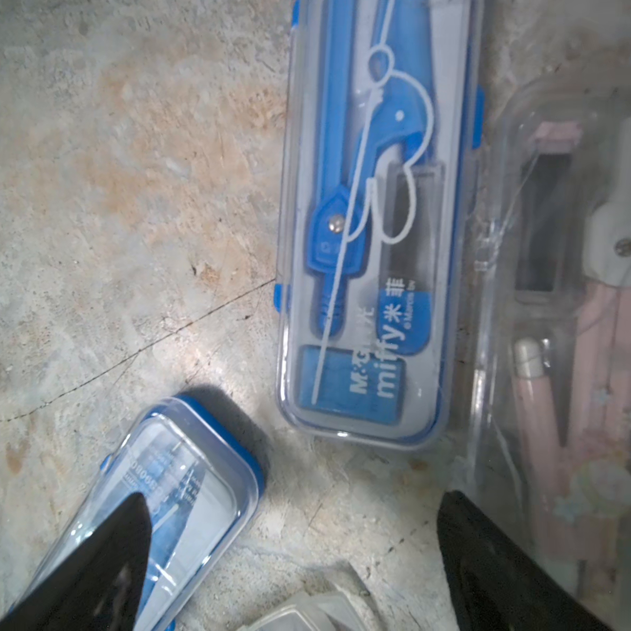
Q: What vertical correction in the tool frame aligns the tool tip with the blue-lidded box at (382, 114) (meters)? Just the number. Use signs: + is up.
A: 0.090
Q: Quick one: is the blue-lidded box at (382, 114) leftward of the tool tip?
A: no
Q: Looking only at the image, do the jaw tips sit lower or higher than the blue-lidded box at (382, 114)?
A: lower
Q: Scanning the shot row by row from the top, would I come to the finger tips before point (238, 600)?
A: yes
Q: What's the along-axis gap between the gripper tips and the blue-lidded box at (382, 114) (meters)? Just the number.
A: 0.057
